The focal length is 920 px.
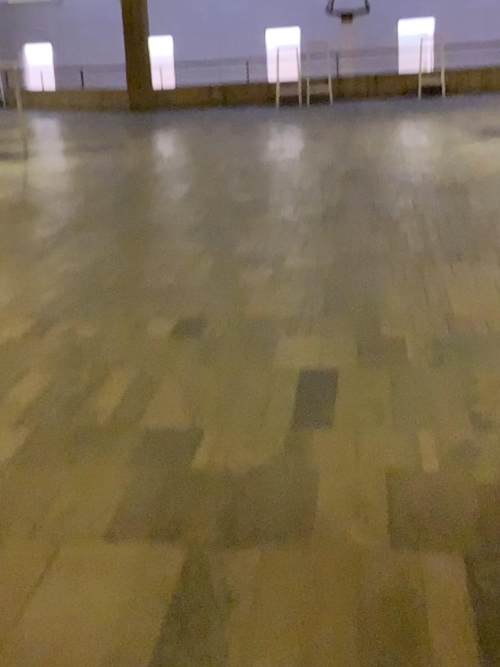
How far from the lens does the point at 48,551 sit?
8.33 feet

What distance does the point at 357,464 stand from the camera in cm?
295

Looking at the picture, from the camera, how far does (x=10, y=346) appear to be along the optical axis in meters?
4.19

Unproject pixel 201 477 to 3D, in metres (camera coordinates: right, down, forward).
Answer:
(-0.15, 0.44, 2.91)

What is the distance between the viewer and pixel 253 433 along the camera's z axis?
3.20 m

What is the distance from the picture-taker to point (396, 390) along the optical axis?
3506 mm

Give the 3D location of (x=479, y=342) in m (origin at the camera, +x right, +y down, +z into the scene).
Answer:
(0.97, 0.04, 3.96)

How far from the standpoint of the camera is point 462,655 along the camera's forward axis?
2.07m

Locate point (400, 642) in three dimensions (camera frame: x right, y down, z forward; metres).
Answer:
(0.33, 0.68, 2.11)

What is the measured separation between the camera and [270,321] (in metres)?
4.39

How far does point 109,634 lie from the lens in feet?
7.14

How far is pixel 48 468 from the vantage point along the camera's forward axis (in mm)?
3012

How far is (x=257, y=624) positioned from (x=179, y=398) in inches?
56.0
